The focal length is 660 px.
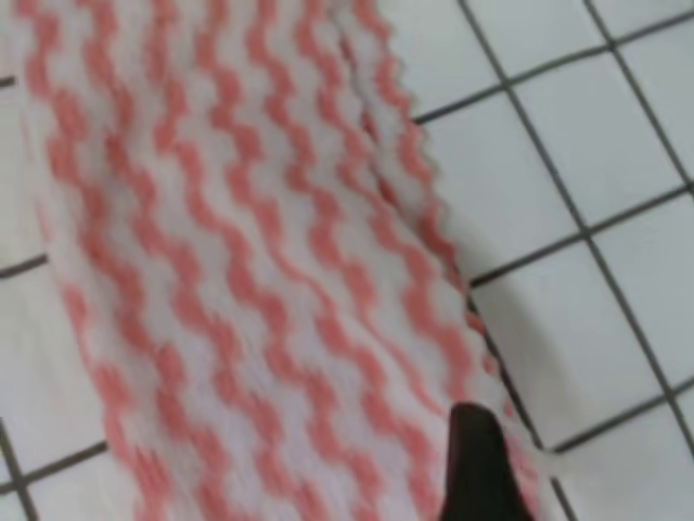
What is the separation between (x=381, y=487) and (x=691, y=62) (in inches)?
6.03

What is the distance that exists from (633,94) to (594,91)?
0.039ft

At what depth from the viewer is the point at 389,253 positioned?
0.580 ft

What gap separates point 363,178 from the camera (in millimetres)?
184

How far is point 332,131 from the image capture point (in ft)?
0.606

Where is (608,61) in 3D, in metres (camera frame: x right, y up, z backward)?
(0.080, 0.064, -0.195)

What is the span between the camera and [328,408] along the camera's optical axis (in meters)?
0.172

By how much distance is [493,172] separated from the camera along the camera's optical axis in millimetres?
188

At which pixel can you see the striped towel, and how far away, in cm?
(251, 272), 17.6 cm

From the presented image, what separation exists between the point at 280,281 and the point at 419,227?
4.2 cm

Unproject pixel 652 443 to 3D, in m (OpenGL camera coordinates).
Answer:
(0.088, -0.045, -0.185)

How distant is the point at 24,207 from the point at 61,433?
0.193ft

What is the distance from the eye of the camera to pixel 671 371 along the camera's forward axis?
0.188 meters

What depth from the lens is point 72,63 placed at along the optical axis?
0.572 ft

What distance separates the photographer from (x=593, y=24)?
195mm
